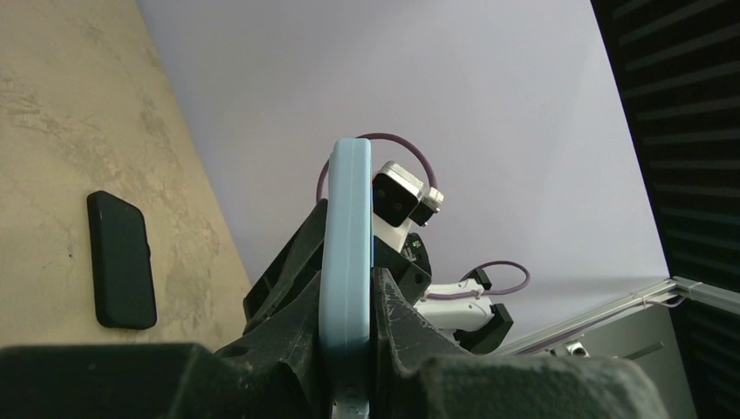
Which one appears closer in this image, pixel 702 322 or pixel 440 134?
pixel 440 134

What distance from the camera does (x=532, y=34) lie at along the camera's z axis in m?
0.814

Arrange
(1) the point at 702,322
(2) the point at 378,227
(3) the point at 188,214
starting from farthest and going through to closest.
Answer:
(1) the point at 702,322 → (3) the point at 188,214 → (2) the point at 378,227

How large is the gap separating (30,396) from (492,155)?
2.843 ft

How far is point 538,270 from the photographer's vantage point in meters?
0.869

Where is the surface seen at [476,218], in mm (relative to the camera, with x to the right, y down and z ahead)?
(229, 12, 848)

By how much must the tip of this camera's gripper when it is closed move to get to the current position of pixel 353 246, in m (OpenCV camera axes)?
(0.002, -0.017, -0.053)

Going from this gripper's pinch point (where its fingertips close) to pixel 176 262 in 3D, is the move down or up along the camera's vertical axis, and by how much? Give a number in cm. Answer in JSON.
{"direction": "down", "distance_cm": 4.5}

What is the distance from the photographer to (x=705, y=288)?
2.710 ft

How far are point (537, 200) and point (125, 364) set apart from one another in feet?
2.981

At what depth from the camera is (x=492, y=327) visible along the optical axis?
1.730 feet

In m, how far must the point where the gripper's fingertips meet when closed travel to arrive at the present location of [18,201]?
0.338

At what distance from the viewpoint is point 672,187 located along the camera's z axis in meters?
2.256

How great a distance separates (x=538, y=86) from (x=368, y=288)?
2.860 feet

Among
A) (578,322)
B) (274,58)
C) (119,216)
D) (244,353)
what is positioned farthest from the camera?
(578,322)

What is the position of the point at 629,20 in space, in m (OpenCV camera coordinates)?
(1.467, -1.111, 2.140)

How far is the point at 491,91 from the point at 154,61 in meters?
0.689

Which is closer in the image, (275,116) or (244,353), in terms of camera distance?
(244,353)

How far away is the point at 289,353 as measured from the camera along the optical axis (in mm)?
69

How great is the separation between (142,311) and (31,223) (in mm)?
135

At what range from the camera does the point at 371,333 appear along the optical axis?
0.295 feet

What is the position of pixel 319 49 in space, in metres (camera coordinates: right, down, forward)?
(-0.118, -0.347, 0.793)

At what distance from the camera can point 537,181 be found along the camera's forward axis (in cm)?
84.6

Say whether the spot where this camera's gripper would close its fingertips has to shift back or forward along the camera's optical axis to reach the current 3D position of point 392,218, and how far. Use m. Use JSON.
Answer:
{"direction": "forward", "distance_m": 0.168}

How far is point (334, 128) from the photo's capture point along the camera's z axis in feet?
2.655

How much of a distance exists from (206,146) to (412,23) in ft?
1.680

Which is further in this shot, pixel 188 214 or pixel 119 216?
pixel 188 214
